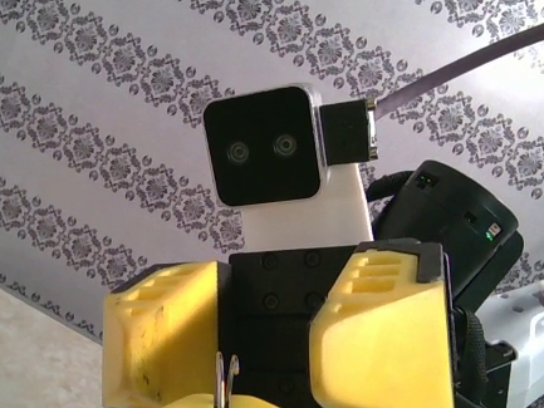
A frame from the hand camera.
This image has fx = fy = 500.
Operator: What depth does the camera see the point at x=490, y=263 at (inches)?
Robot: 10.0 inches.
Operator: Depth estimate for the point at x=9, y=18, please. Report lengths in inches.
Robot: 26.1 inches.
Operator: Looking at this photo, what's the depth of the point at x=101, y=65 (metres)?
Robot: 0.671 metres.
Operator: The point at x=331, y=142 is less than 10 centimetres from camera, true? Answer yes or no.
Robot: No.
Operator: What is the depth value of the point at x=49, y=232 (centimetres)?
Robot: 69.9 centimetres.
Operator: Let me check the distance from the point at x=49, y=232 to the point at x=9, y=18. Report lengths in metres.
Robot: 0.304 metres.
